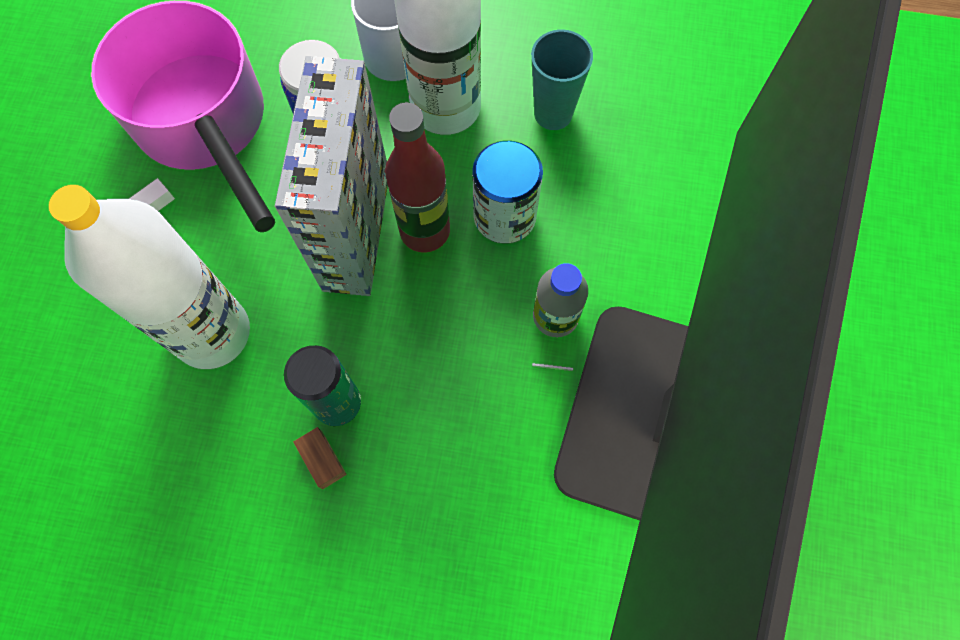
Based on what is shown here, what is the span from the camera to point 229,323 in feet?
2.624

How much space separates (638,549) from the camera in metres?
0.652

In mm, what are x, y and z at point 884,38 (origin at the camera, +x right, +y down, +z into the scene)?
(218, -152, 414)

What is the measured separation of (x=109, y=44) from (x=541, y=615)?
0.791 m

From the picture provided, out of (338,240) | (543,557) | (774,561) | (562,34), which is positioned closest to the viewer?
(774,561)

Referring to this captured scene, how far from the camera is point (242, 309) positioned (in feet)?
2.799

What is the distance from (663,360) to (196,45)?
687mm

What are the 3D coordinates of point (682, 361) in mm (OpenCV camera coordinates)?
(189, 39, 718)

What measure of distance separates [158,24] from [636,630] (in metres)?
0.842

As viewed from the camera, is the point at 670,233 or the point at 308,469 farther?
the point at 670,233

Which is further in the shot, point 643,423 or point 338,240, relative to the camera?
point 643,423

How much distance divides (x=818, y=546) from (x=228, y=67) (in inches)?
34.74

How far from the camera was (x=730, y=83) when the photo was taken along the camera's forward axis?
3.170 feet

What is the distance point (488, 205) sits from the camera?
2.673 feet

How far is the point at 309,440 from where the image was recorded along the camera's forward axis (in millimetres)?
800

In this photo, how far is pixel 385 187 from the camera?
907 millimetres

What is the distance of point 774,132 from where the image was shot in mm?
617
